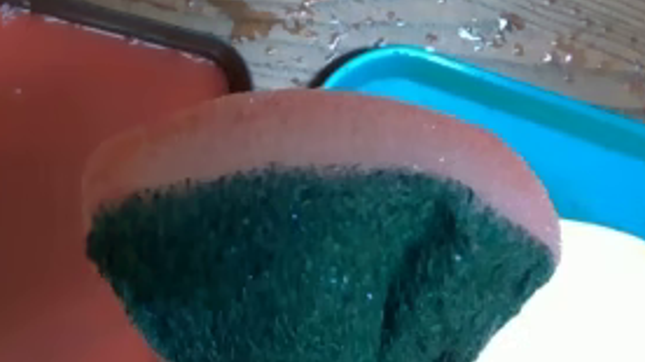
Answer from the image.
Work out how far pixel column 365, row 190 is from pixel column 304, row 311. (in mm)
14 millimeters
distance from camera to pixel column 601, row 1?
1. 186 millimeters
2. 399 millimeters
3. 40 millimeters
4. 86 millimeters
2
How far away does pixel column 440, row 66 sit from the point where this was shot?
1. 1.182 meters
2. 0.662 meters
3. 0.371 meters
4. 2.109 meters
3
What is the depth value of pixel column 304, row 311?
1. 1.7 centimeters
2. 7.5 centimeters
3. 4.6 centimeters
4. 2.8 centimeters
2
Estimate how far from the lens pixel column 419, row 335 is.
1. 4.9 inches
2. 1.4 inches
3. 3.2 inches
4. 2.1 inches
3
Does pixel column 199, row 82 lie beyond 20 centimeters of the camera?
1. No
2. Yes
2
